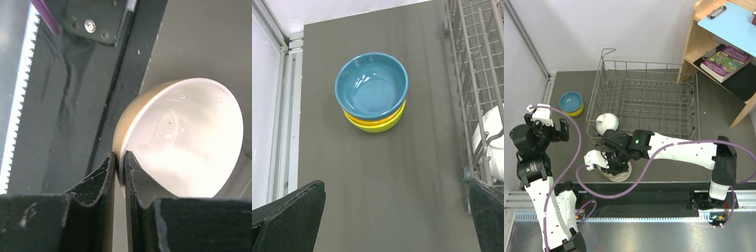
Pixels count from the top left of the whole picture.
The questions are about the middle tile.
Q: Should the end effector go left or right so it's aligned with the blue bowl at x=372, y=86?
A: Confirmed: left.
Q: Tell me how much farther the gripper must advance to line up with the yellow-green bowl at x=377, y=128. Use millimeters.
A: Around 216 mm forward.
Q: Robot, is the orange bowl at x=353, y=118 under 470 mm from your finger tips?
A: yes
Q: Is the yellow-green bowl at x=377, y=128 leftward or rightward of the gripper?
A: Should be left.
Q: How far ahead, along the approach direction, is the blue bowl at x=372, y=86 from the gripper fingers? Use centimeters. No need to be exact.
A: 28 cm.
